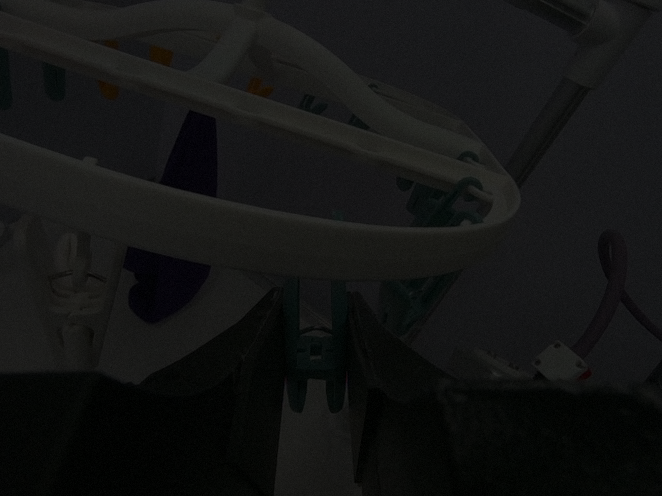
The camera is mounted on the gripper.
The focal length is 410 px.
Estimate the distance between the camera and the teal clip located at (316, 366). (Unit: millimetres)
126
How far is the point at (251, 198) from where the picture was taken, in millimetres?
757
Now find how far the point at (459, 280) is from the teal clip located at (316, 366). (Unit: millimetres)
551
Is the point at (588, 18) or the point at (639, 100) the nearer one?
point at (588, 18)
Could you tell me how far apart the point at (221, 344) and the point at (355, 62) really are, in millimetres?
572
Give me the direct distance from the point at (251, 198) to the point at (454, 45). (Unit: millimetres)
424
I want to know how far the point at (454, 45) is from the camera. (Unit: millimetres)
504
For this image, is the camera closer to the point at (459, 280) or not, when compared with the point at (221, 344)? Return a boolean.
False
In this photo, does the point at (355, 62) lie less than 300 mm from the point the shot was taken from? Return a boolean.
False
